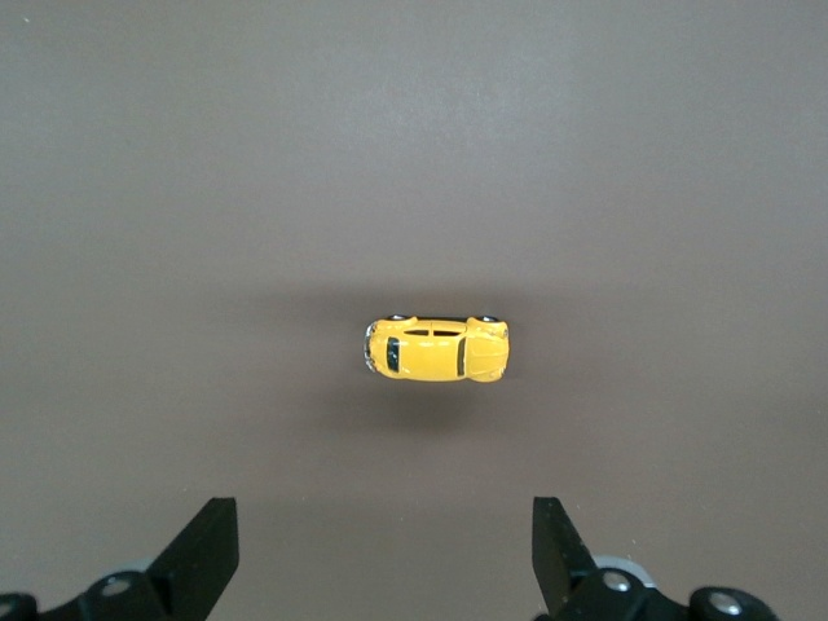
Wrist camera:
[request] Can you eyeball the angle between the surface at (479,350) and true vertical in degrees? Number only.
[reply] 81
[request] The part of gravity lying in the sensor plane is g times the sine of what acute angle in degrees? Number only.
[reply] 13
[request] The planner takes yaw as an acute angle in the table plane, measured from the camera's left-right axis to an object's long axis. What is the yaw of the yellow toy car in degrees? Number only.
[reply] 1
